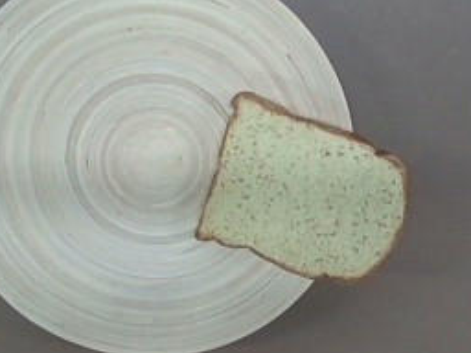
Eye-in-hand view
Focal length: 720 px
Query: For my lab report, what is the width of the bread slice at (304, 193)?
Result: 13.9 centimeters
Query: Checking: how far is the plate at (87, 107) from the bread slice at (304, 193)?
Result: 17.4 centimeters
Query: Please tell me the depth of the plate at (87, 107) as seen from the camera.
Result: 53.3 centimeters
